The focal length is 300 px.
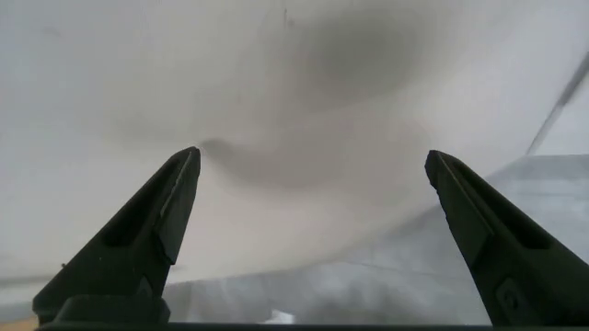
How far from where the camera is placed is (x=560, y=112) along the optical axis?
25.0 cm
